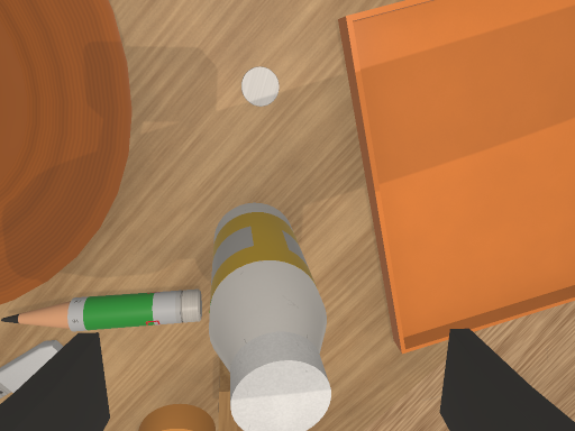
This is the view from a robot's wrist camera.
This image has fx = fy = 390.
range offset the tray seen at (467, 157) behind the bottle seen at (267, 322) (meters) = 0.095
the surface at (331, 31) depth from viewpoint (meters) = 0.191
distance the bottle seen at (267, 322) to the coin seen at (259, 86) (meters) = 0.118
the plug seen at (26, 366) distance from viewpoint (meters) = 0.221
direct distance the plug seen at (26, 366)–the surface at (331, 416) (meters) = 0.198
